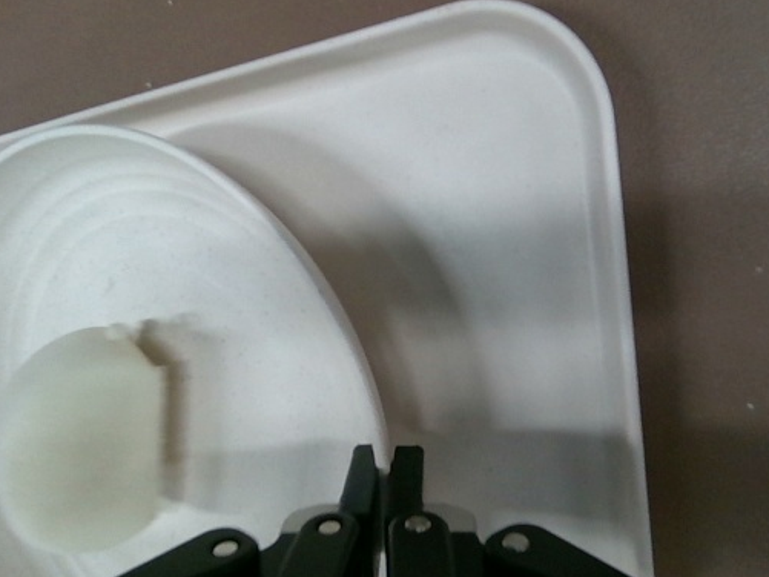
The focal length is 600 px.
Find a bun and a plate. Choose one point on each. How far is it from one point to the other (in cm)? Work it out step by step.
Bun: at (80, 438), depth ≈ 17.8 cm
Plate: at (226, 276), depth ≈ 18.4 cm
Difference across the image ≈ 6.5 cm
Depth difference = 18.4 − 17.8 = 0.6 cm
Total distance = √(difference across the image² + depth difference²) = √(6.5² + 0.6²) = 6.5 cm
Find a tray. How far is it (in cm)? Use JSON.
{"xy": [533, 200], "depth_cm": 15.1}
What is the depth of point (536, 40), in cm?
14.5
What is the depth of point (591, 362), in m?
0.149
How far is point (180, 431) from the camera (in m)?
0.201
